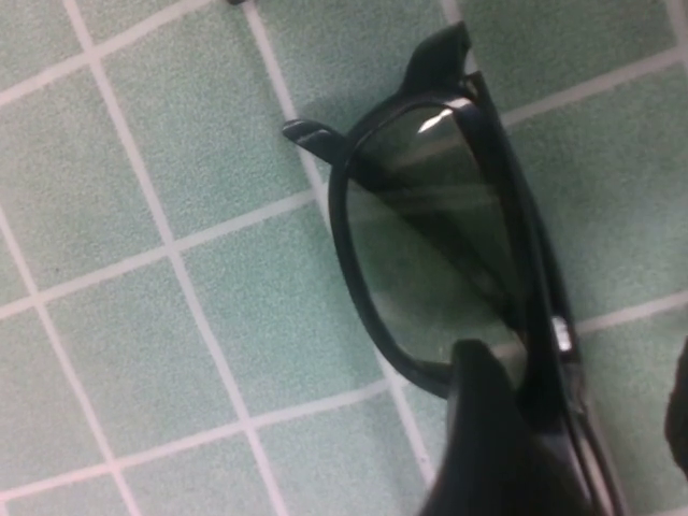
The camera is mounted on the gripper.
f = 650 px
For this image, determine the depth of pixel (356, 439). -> Roughly 159 millimeters
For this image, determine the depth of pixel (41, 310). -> Roughly 163 millimeters
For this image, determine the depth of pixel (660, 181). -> Roughly 138 millimeters
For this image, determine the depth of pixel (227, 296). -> Roughly 156 millimeters
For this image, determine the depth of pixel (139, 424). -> Roughly 166 millimeters
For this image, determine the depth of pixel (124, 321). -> Roughly 160 millimeters
